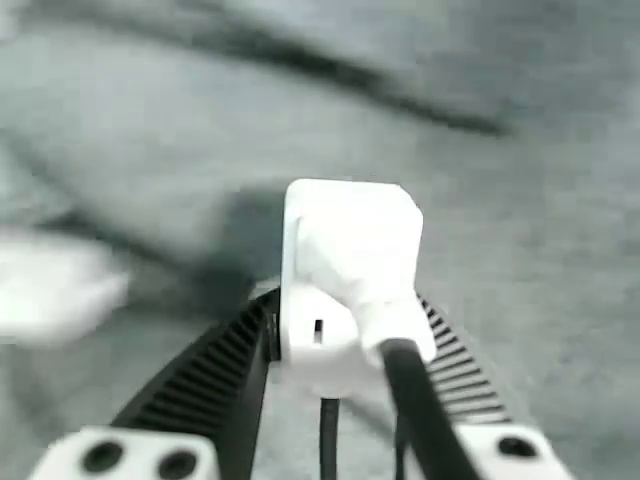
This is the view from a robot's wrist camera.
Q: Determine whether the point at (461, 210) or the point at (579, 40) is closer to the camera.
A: point at (579, 40)
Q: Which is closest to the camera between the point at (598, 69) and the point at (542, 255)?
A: point at (598, 69)
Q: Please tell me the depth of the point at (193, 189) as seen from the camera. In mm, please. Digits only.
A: 143
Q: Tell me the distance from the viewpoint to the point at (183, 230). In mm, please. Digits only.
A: 149
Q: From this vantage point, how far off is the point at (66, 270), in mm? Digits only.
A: 140
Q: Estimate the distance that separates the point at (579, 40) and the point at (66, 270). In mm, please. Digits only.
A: 161
